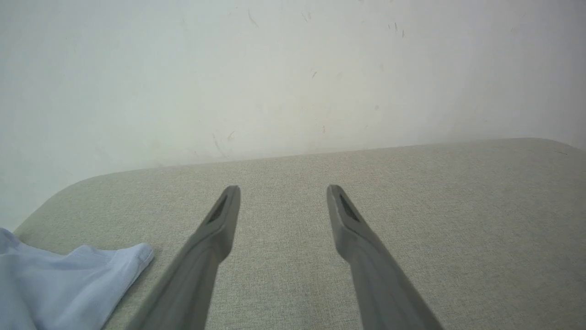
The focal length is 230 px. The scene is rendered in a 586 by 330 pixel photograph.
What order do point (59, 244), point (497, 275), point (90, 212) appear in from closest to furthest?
1. point (497, 275)
2. point (59, 244)
3. point (90, 212)

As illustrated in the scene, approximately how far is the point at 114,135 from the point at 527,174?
81.2 centimetres

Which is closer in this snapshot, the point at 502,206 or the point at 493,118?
the point at 502,206

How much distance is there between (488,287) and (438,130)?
486 mm

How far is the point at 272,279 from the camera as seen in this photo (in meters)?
0.22

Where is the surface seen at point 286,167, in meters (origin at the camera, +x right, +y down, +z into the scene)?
(-0.007, 0.012, 0.391)

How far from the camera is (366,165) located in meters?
0.39

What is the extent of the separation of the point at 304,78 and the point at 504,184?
1.289 ft

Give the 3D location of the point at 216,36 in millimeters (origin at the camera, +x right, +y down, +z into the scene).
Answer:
(-140, -235, 423)

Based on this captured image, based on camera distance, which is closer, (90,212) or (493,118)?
(90,212)

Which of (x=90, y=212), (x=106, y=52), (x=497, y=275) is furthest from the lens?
(x=106, y=52)

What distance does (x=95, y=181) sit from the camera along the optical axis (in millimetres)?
411

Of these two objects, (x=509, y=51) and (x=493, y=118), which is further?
(x=493, y=118)

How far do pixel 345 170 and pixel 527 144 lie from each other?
0.42 meters

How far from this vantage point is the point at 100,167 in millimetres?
556

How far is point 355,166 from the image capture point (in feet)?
1.25

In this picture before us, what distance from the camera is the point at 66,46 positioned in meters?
0.40

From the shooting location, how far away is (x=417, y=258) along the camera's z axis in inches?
8.91

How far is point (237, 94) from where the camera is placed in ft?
1.60

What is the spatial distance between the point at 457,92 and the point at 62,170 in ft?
3.28

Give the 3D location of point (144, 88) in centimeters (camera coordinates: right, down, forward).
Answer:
(-30.4, -15.0, 46.2)

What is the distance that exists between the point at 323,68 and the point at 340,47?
0.05m

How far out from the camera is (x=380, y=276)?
0.198 feet
